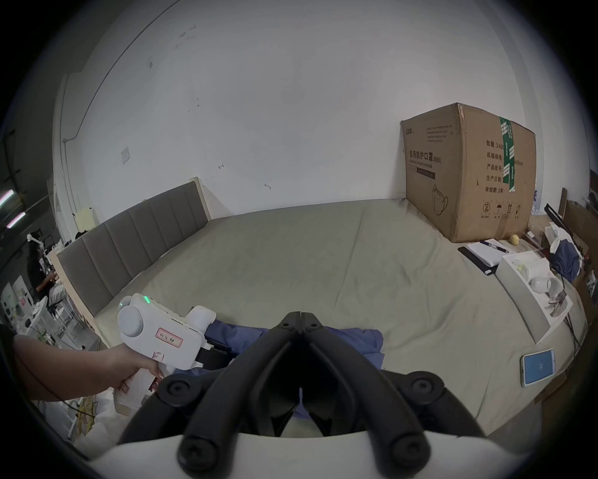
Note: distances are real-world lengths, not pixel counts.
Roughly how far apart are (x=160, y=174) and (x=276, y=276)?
1630 mm

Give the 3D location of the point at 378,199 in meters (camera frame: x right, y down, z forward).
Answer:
(0.505, -0.253, 1.026)

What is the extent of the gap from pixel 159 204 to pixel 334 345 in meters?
1.242

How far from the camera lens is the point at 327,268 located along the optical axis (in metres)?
0.524

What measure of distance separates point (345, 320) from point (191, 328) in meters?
0.296

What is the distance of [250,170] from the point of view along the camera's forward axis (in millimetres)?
1146

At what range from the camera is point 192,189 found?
1.182 meters

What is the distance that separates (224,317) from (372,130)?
116.8cm

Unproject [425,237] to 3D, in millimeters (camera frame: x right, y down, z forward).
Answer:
(483, -11, 564)

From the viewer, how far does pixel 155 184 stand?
52.81 inches

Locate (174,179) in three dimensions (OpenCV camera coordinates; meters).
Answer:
(-1.120, -0.545, 1.284)

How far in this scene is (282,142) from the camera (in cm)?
101.6

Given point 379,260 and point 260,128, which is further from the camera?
point 260,128

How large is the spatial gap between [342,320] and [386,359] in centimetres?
12.8

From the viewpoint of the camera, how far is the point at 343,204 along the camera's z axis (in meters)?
1.058

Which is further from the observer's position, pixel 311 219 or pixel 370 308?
pixel 311 219

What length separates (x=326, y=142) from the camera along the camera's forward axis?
38.15 inches

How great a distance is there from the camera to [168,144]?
1.127 m

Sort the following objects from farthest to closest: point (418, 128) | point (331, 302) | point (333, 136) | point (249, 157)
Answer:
point (249, 157) → point (333, 136) → point (418, 128) → point (331, 302)

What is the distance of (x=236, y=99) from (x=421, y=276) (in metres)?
1.390

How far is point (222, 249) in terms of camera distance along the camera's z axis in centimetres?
77.5

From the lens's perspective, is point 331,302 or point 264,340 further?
point 331,302

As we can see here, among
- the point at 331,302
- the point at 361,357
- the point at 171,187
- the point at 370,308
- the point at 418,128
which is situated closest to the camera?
the point at 361,357
